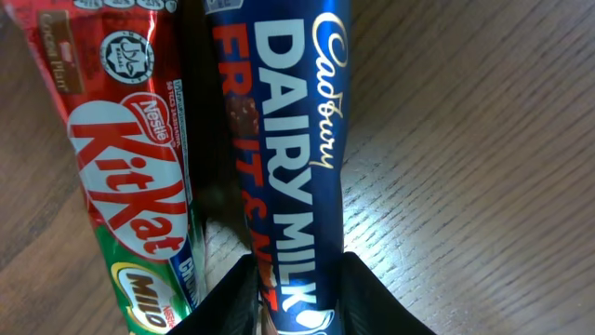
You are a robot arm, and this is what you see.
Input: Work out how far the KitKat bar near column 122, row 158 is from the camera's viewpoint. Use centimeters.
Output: Roughly 6.6cm.
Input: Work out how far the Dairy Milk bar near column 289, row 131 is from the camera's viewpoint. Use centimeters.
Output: Roughly 6.6cm.
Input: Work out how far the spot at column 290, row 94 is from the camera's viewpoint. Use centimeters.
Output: Roughly 6.3cm.
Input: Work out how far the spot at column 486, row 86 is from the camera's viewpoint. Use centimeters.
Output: Roughly 8.4cm.
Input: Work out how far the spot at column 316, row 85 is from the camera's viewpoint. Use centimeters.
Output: Roughly 6.3cm.
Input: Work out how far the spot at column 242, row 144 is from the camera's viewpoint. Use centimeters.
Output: Roughly 6.9cm.
